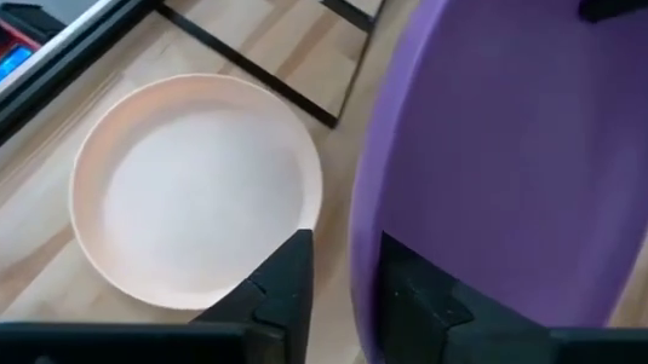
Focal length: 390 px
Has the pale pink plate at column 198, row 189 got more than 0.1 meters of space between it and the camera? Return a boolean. true
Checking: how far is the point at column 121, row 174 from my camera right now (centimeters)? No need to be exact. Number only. 30
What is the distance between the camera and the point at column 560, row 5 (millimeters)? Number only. 136
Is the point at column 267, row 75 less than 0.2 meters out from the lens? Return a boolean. false
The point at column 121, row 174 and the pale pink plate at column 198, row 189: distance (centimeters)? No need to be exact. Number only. 6
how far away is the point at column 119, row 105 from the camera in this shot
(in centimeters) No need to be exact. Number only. 30
